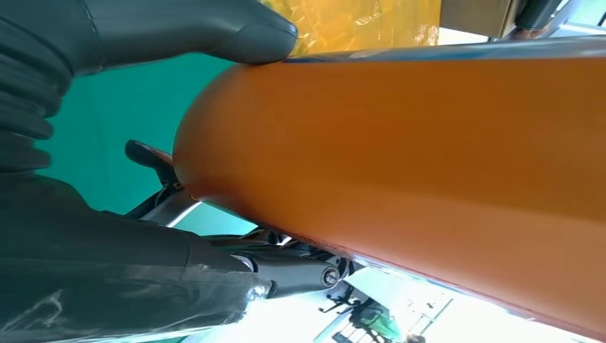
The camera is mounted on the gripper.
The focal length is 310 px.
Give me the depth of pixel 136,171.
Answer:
30.6 cm
